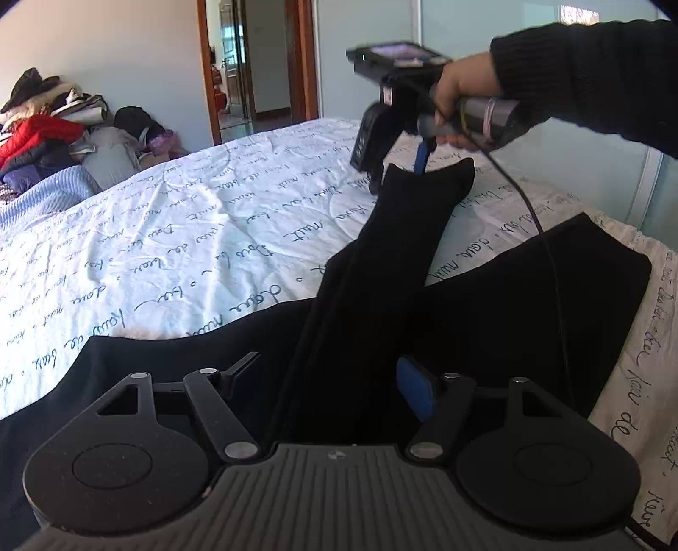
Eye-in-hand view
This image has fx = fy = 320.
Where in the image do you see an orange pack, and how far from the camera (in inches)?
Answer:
Not found
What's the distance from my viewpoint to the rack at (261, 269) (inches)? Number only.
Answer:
No rack visible
What's the distance to the black pants at (530, 305) from the camera position (inches)? Number only.
Answer:
9.0
how far away is pixel (67, 360) from pixel (380, 529)
(Unit: inches) Number only.
Answer:
12.1
Pixel (513, 429) vs pixel (344, 104): is the first one nearer the camera? True or false?
Answer:
True
